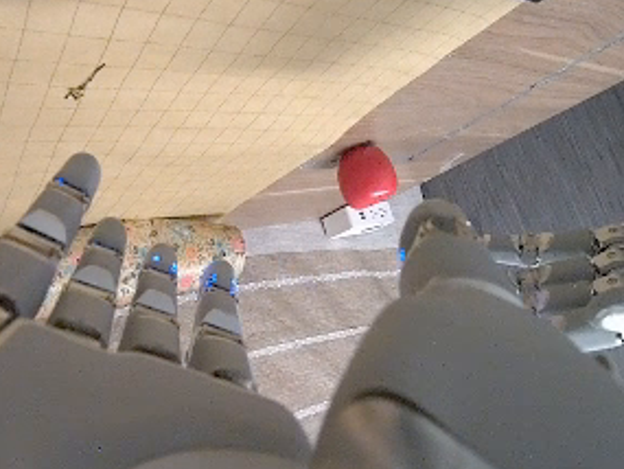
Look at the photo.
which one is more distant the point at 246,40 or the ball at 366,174 ball at 366,174
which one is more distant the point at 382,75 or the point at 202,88 point at 382,75
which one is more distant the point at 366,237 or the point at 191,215 point at 366,237
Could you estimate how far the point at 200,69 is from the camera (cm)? 34.9
